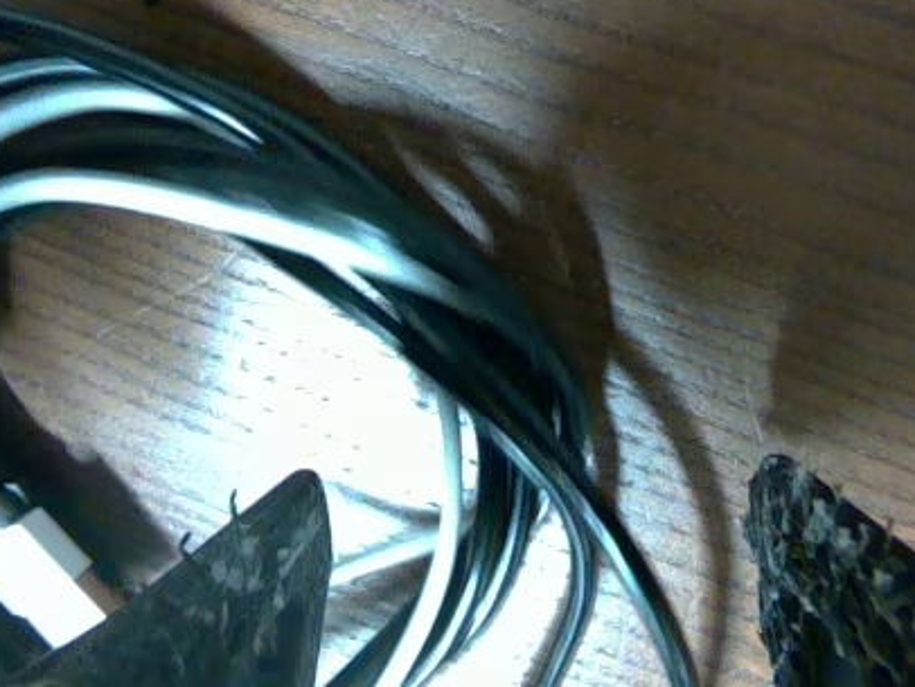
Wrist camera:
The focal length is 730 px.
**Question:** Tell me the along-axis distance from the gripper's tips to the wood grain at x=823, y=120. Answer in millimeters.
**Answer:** Approximately 22 mm.

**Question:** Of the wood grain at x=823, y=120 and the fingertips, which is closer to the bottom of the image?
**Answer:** The fingertips are nearer the bottom of the image than the wood grain at x=823, y=120.

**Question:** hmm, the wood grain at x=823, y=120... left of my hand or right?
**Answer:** Looks like right.

